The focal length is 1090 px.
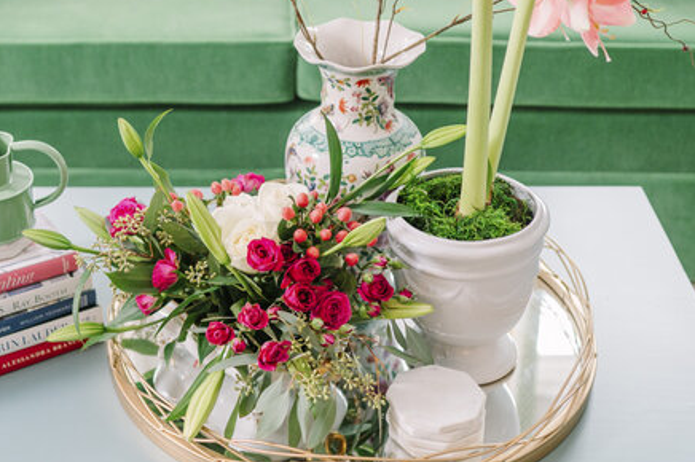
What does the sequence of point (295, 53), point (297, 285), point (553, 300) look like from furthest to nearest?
point (295, 53) → point (553, 300) → point (297, 285)

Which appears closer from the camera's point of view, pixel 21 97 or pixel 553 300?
pixel 553 300

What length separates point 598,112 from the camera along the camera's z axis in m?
2.24

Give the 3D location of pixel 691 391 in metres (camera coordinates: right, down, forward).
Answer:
(0.40, 0.19, 1.35)

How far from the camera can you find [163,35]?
217 centimetres

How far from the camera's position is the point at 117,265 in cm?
116

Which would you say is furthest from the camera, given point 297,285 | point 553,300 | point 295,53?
point 295,53

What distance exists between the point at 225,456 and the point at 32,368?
321mm

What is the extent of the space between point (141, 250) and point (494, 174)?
1.40 ft

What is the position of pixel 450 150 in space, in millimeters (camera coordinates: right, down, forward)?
(211, -167, 2283)

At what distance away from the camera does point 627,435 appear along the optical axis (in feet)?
4.18

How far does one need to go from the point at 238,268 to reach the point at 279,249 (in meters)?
0.06

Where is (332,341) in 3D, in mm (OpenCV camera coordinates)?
(-16, 112, 1122)

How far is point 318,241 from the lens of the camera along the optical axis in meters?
1.14

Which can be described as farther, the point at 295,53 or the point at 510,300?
the point at 295,53

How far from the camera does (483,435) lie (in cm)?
124

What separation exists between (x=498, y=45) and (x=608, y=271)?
72 centimetres

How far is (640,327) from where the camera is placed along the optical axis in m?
1.47

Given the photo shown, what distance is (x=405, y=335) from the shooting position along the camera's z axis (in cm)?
126

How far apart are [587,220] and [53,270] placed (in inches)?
32.6

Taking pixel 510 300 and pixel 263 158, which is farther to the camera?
pixel 263 158

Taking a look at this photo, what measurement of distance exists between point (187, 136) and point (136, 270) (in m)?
1.10

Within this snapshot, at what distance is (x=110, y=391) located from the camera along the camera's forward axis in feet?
4.29
